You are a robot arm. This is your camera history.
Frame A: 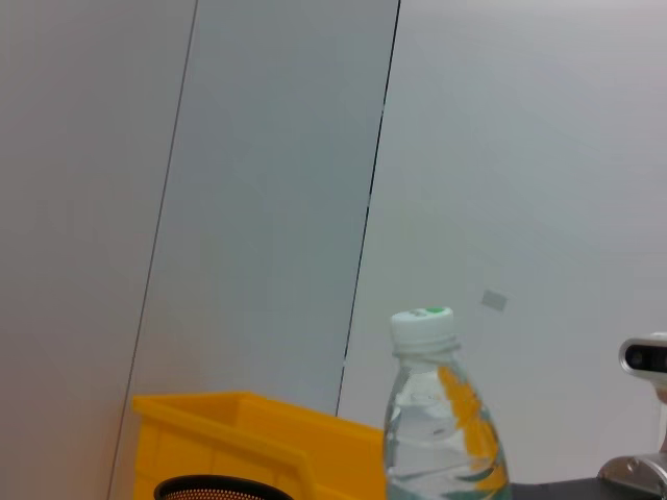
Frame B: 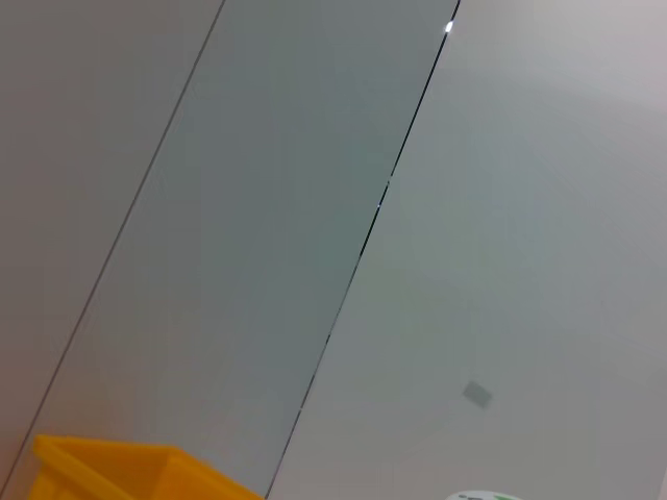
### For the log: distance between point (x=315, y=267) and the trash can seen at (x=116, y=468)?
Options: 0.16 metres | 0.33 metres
0.33 metres

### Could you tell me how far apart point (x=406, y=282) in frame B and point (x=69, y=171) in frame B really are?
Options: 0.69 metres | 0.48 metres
0.48 metres

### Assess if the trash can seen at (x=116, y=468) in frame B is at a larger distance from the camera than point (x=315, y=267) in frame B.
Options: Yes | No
No

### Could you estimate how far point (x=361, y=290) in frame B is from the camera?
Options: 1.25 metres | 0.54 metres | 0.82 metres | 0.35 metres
0.82 metres

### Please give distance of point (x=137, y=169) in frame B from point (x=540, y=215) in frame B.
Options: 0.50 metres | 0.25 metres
0.50 metres

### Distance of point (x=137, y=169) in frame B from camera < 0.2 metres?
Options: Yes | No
No

